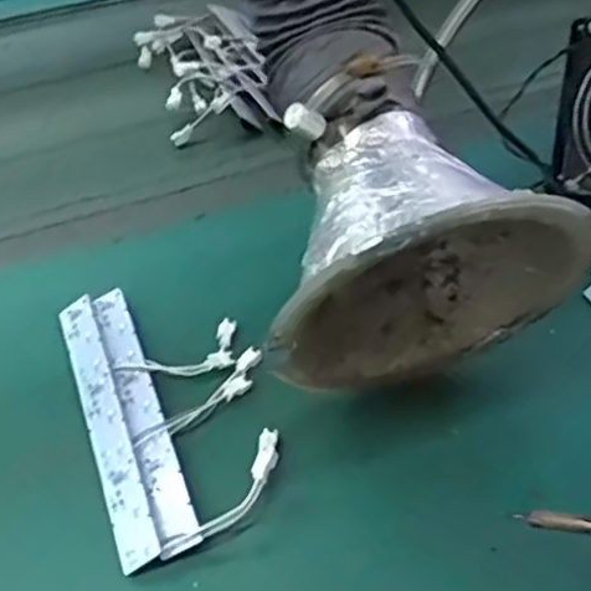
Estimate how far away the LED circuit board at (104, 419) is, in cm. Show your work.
Opposite edges: (75, 300), (143, 567)
Physical size: about 16.4 cm
Apparent size = sqrt((143 - 75)^2 + (567 - 300)^2) = 276 px
Focal length: about 770 px
Depth = focal length * physical size / apparent size = 770 * 16.4 / 276 = 45.8 cm
